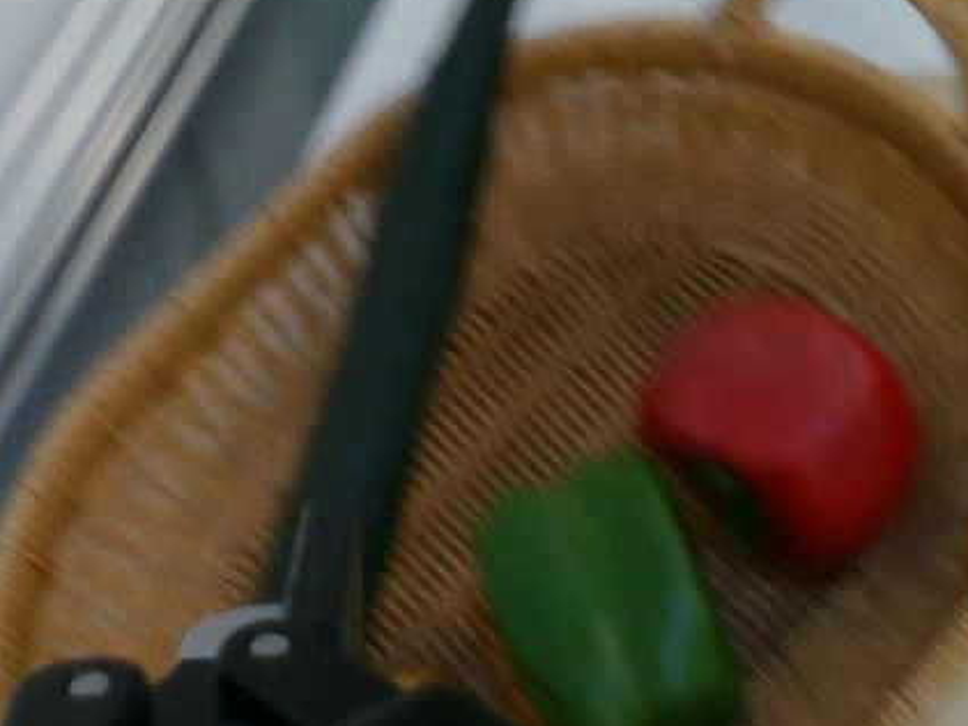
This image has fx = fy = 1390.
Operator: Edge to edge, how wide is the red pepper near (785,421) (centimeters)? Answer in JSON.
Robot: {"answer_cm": 5.9}
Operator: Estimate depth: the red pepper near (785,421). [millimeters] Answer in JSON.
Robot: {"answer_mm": 420}
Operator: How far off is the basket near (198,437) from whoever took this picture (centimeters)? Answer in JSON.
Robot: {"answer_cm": 51.0}
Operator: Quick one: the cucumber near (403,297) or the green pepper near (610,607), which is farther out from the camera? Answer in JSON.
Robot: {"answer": "cucumber"}
